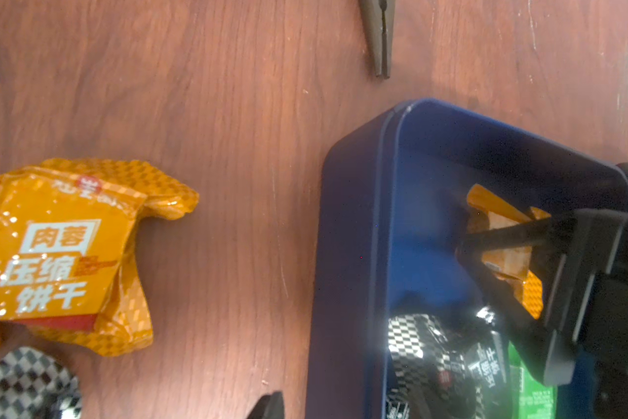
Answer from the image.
gripper to the black checkered cookie packet located at (25, 397): go left or go right? Return JSON. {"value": "left"}
